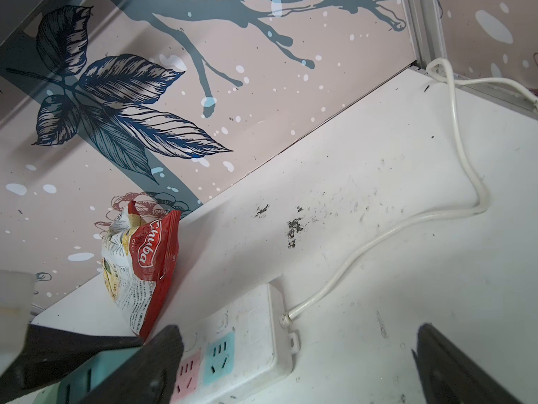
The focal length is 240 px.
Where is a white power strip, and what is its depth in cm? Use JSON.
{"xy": [240, 346], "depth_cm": 21.8}
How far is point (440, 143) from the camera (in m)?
0.284
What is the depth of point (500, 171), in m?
0.223
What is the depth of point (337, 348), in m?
0.203
